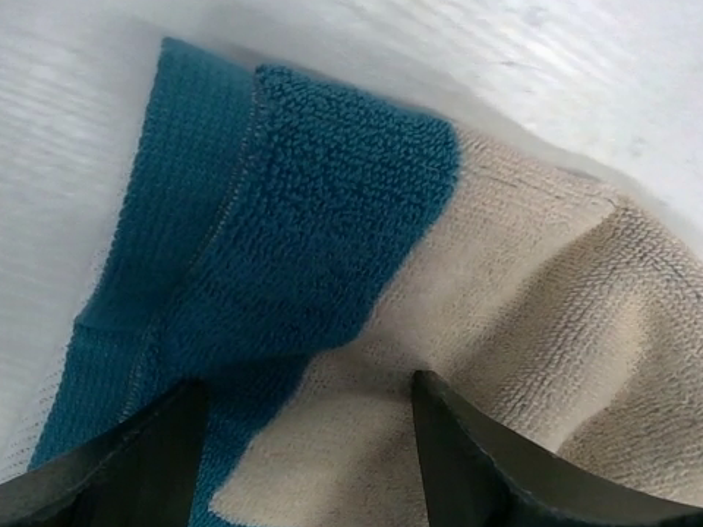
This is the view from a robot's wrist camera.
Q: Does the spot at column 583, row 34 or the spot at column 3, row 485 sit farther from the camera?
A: spot at column 583, row 34
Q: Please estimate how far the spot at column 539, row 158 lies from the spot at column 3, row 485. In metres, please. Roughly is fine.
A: 0.12
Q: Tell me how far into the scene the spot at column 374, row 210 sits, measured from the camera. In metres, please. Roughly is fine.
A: 0.12
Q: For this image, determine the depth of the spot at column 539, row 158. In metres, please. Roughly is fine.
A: 0.13
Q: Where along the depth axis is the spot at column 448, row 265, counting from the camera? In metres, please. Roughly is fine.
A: 0.13
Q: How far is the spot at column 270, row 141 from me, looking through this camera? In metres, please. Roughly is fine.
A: 0.11
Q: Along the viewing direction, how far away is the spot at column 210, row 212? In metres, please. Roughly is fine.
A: 0.12
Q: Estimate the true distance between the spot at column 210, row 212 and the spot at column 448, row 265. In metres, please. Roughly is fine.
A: 0.05
